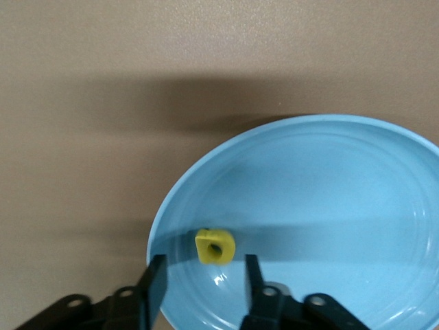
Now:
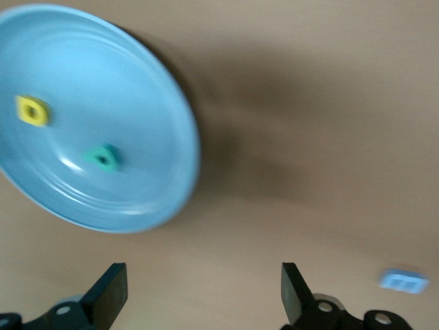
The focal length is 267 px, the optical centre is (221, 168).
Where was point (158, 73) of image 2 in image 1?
[412, 160]
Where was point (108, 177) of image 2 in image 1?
hidden
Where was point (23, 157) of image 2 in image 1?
[199, 309]
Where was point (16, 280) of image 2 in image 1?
out of view
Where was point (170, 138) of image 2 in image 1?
[407, 233]
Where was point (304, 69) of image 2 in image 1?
out of view
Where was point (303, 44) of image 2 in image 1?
out of view
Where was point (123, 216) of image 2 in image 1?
out of view
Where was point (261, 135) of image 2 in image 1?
out of view
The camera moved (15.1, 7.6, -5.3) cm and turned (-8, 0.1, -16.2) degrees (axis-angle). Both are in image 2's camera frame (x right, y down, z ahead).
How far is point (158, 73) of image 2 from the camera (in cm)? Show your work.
Same point in image 1: (412, 160)
Lens distortion: small
Without the rotation = (412, 160) rotated by (8, -0.1, 16.2) degrees = (411, 177)
Disparity in x = 411 - 158 = 253 px
Pixels from centre = 411 - 221 = 190 px
Depth = (focal length * move right - pixels from centre * move ahead) / disparity = (267 * 15.1 - 190 * (-5.3)) / 253 = (4031.7 - (-1007)) / 253 = 5038.7 / 253 = 19.9 cm
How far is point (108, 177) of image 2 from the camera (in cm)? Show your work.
Same point in image 1: hidden, so can't triangulate
Estimated depth ≈ 26.2 cm
